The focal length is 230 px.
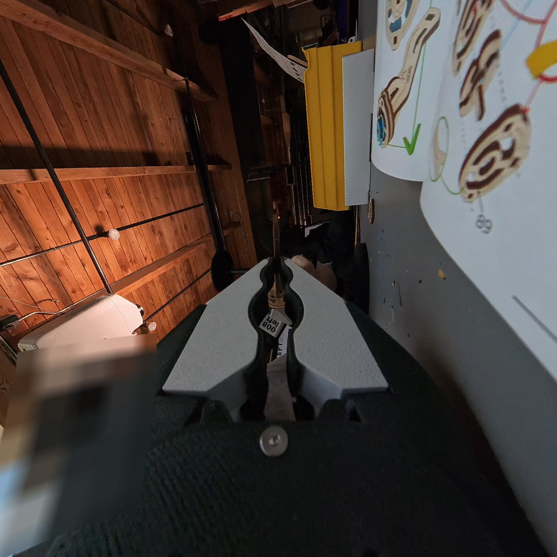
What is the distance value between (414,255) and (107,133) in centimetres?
379.3

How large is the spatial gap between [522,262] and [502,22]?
0.04 meters

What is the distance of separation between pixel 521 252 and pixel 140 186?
155.02 inches

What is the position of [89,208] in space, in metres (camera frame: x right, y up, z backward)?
(-2.086, 0.771, -2.583)

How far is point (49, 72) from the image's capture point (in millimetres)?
2240

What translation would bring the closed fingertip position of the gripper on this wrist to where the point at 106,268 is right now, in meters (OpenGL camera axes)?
(-2.025, 0.101, -2.598)

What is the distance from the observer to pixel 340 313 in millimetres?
91

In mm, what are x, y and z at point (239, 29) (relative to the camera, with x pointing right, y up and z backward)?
(-692, 4410, -4143)

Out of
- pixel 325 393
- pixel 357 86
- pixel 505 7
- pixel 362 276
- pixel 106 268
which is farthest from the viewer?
pixel 106 268

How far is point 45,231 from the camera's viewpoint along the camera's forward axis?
2.19 metres

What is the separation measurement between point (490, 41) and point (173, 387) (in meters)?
0.10

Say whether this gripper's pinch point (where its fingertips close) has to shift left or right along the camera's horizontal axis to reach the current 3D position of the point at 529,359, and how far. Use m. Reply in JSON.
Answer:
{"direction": "right", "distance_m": 0.049}

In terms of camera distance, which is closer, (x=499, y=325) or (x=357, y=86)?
(x=499, y=325)

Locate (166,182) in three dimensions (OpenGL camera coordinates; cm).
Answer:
(-176.8, 151.2, -368.5)

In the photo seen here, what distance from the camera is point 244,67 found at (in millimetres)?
4360

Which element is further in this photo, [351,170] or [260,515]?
[351,170]

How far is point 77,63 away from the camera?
247.2 cm

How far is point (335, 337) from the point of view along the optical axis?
0.262 feet

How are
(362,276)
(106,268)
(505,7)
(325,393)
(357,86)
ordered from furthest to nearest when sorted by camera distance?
(106,268), (362,276), (357,86), (325,393), (505,7)

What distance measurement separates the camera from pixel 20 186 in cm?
202.9

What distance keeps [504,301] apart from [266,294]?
3.11 inches

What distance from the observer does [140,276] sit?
2968 millimetres

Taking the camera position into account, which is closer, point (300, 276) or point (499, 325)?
point (499, 325)

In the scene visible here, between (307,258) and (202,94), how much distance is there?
525.0cm

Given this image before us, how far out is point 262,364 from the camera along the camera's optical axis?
0.08m

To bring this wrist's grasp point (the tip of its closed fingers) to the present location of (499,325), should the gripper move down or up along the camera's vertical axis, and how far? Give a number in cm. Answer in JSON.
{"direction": "down", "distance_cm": 2.4}

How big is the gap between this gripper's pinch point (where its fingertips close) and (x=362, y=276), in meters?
0.24
